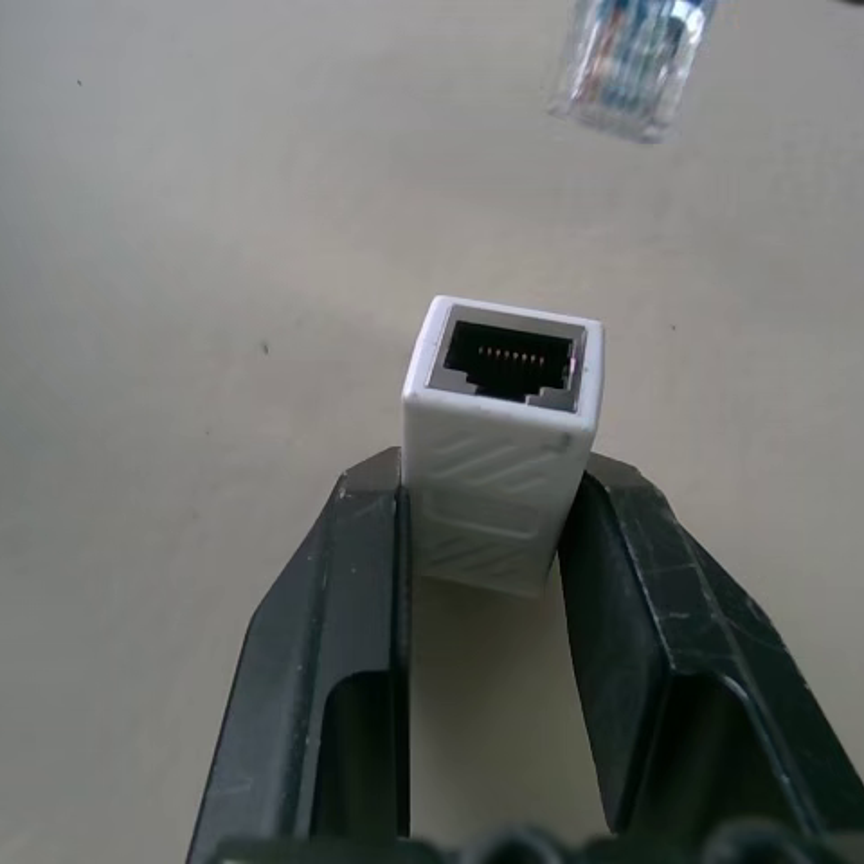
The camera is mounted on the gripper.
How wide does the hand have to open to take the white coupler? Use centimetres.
About 2.0 centimetres
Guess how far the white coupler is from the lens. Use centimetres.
About 7.9 centimetres
